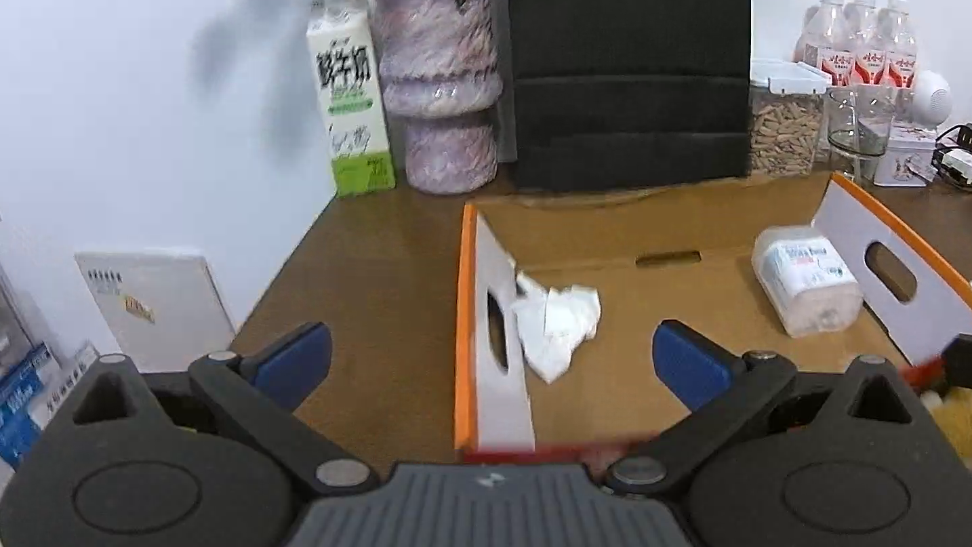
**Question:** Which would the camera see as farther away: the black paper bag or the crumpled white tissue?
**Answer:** black paper bag

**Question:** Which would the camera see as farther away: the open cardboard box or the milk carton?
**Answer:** milk carton

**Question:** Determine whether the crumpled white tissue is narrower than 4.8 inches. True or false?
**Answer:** True

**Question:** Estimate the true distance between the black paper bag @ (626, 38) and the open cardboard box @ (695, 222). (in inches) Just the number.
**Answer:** 8.0

